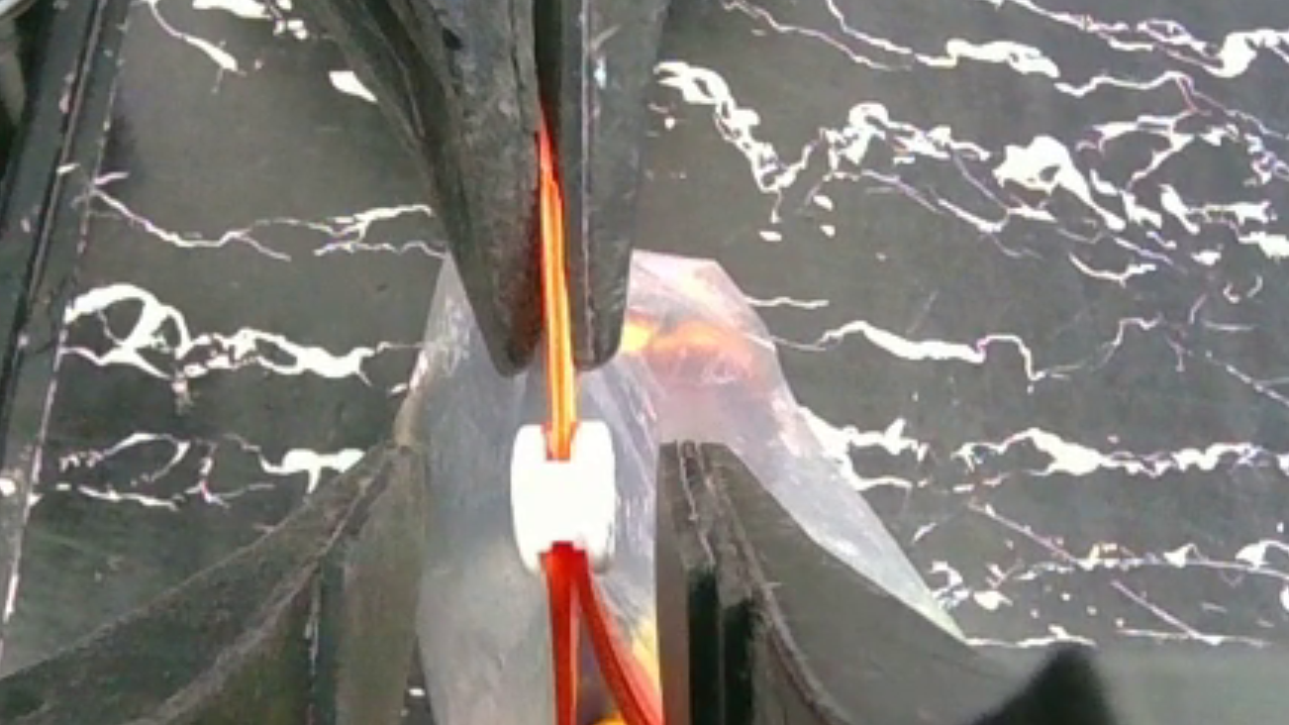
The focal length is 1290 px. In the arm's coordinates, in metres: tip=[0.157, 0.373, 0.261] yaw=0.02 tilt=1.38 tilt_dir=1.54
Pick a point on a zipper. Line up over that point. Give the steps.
Zipper: pixel (556, 358)
Spot straight below the gripper: (536, 464)
Gap right in the picture ≈ -0.002 m
Gap up in the picture ≈ 0.007 m
Picture right, in the arm's axes = (cos(yaw), sin(yaw)) = (cos(0.02), sin(0.02)) = (1.000, 0.020)
Picture up, in the arm's axes = (-sin(yaw), cos(yaw)) = (-0.020, 1.000)
Move = gap right * picture right + gap up * picture up = -0.002 * (1.000, 0.020) + 0.007 * (-0.020, 1.000) = (-0.002, 0.007) m
Target = tip + move = (0.157, 0.373) + (-0.002, 0.007) = (0.155, 0.380) m
Length of the move = sqrt((-0.002)^2 + 0.007^2) = 0.007 m
Lined up to begin with (within 0.02 m)? 0.007 < 0.02, so yes
